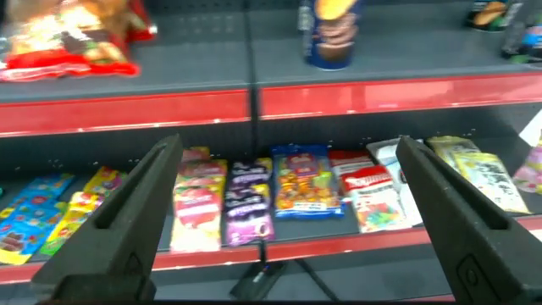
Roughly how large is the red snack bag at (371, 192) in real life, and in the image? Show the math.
Real size ≈ 16.9 cm
Opposite edges: (363, 168), (385, 230)
Size in pixels = sqrt((385 - 363)^2 + (230 - 168)^2) = 66 px
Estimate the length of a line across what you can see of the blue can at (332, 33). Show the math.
Real size ≈ 6.8 cm
Opposite edges: (304, 30), (354, 36)
Size in pixels = sqrt((354 - 304)^2 + (36 - 30)^2) = 50 px
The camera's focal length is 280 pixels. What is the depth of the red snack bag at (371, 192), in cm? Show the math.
Depth = focal length * real size / size in pixels = 280 * 16.9 / 66 = 71.7 cm
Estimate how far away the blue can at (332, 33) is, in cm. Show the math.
Depth = focal length * real size / size in pixels = 280 * 6.8 / 50 = 38.1 cm
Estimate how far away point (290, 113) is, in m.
0.374
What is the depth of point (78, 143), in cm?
79.2
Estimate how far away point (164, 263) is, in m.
0.665
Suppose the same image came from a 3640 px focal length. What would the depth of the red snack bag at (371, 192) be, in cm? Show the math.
Depth = focal length * real size / size in pixels = 3640 * 16.9 / 66 = 932.1 cm
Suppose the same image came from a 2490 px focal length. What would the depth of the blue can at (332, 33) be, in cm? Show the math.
Depth = focal length * real size / size in pixels = 2490 * 6.8 / 50 = 338.6 cm
